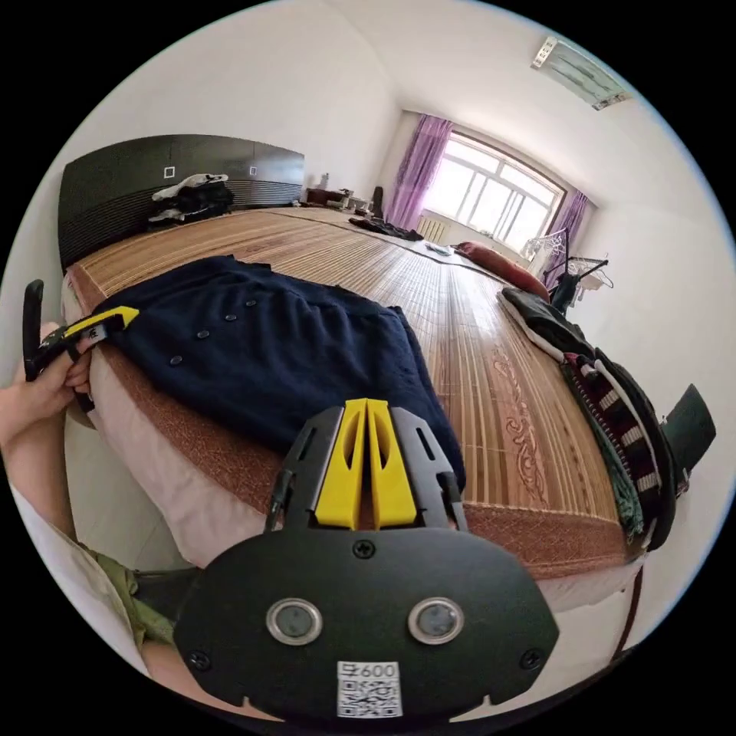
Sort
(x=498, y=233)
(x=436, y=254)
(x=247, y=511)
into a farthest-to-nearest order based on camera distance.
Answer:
(x=498, y=233) → (x=436, y=254) → (x=247, y=511)

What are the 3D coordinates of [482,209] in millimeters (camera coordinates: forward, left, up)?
(3506, -2511, 3701)

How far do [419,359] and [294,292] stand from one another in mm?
273

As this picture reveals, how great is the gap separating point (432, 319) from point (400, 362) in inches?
9.22

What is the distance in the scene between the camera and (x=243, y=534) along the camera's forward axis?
0.462ft

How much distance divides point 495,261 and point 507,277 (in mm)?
146

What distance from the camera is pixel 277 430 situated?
0.193m

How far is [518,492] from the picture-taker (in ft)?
0.607

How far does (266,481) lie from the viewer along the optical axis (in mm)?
175

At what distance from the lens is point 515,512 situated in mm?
166

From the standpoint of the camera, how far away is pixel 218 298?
1.044 ft

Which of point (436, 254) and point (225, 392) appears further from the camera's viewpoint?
point (436, 254)

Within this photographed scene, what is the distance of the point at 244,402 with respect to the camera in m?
0.204

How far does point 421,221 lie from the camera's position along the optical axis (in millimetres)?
3979

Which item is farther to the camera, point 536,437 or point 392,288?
point 392,288

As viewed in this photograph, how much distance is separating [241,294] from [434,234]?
16.780 ft

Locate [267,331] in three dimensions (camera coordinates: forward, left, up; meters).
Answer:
(0.295, 0.148, 0.070)

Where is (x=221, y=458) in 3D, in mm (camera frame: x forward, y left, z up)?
(178, 145, -78)

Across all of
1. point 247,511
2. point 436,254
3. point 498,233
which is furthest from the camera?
point 498,233

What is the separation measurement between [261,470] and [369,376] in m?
0.165

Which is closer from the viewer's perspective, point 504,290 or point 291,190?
point 504,290

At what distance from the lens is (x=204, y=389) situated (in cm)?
20.0

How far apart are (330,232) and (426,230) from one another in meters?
4.322
